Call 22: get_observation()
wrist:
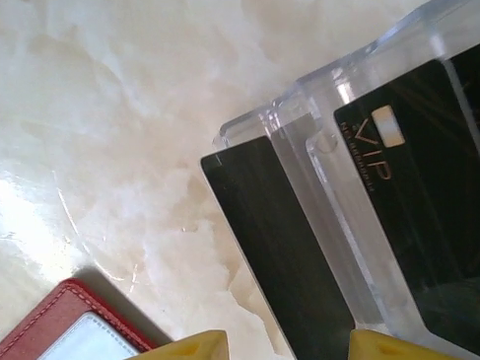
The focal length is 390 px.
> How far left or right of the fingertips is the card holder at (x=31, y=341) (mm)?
left by 97
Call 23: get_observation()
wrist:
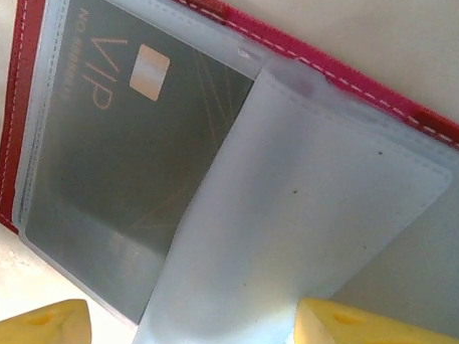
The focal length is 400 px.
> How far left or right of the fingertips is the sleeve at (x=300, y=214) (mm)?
right by 22
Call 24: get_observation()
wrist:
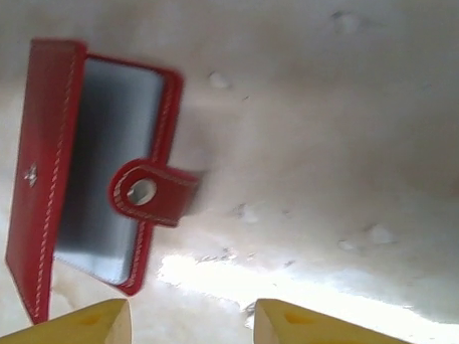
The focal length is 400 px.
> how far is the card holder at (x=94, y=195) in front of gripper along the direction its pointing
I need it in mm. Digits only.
89
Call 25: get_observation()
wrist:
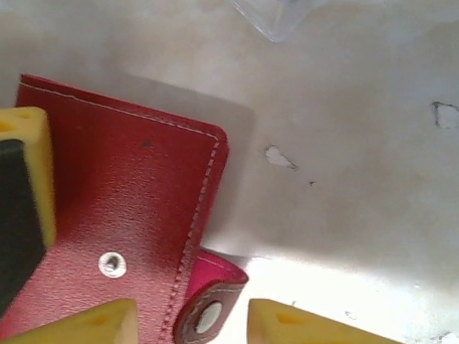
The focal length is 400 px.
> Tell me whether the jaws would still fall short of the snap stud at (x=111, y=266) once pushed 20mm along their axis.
Yep
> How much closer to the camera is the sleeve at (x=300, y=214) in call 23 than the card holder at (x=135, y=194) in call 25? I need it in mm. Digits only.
46
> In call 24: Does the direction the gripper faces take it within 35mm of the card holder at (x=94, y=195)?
Nope
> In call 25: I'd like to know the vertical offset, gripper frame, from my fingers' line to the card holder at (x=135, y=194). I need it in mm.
up by 9
